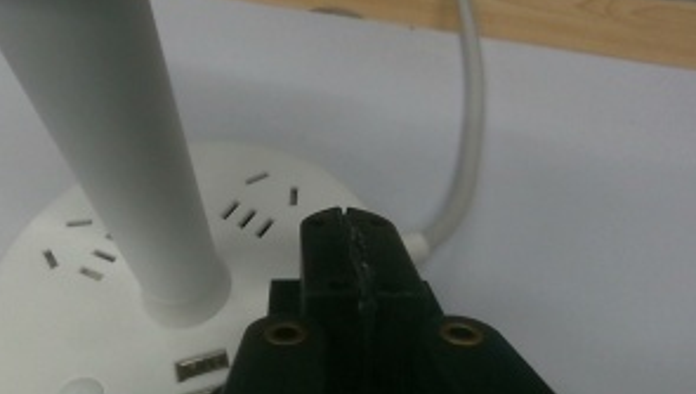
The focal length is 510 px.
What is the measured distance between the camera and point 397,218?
7.63 inches

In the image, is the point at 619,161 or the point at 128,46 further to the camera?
the point at 619,161

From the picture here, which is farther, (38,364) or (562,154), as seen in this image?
(562,154)

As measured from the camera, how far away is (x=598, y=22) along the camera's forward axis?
0.318 meters

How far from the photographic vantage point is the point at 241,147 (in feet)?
0.559

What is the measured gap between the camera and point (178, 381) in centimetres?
12.0

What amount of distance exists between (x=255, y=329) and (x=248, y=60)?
20.0 cm

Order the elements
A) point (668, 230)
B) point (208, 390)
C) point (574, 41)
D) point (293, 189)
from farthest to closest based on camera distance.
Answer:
1. point (574, 41)
2. point (668, 230)
3. point (293, 189)
4. point (208, 390)

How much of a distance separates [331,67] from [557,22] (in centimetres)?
15.1

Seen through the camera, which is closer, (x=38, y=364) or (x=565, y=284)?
(x=38, y=364)

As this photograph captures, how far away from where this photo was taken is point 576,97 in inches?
9.46

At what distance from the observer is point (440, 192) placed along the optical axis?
20.2cm

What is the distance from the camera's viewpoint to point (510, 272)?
18.1 centimetres

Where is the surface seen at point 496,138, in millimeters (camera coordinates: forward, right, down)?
(222, 61, -24)

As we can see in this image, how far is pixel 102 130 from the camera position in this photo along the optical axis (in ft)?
0.263

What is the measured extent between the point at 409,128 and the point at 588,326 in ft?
0.336

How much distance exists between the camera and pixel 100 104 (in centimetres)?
7.7

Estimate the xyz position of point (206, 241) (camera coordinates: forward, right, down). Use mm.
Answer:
(117, -33, 11)

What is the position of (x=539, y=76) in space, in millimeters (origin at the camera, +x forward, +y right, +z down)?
(249, 86, -55)

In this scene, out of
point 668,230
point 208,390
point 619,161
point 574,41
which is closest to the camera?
point 208,390

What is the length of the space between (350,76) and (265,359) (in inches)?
7.69

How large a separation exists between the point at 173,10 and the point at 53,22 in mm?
230

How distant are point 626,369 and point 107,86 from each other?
0.164 meters
